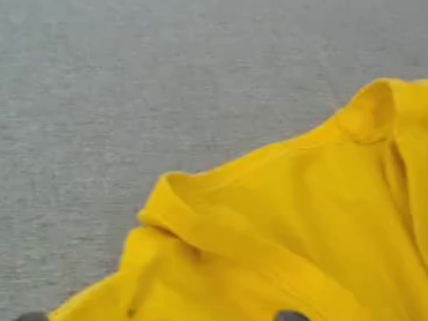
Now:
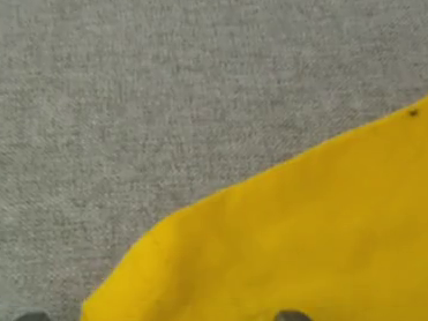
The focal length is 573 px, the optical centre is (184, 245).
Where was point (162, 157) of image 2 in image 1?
out of view
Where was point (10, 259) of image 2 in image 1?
out of view
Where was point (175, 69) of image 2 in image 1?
out of view
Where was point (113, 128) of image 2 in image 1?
out of view
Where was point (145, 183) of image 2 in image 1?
out of view
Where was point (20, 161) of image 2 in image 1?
out of view
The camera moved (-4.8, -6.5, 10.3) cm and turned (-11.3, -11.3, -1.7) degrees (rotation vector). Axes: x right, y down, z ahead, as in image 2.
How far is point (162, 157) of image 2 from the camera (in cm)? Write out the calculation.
In image 1: out of view, so can't triangulate
Depth by eye ≈ 12.8 cm
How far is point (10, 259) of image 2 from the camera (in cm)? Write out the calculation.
In image 1: out of view, so can't triangulate
Depth by eye ≈ 11.7 cm
